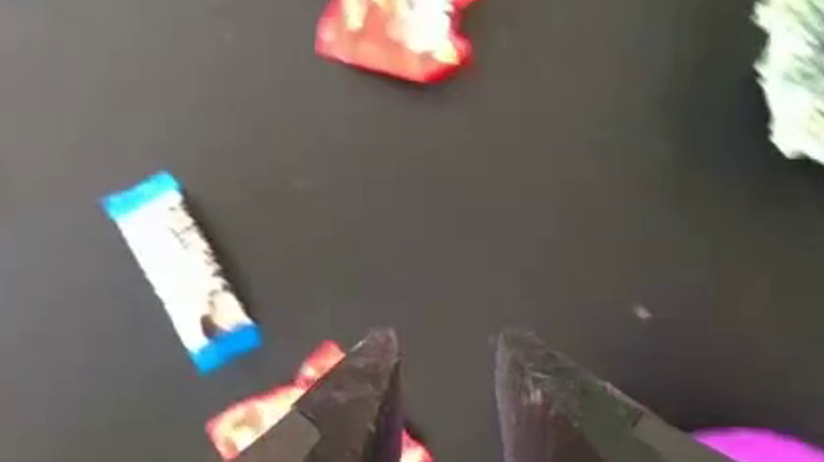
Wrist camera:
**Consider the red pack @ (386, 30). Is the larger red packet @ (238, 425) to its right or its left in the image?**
left

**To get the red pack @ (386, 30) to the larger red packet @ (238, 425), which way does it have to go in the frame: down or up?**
down

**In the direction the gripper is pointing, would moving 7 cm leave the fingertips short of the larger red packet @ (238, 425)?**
yes

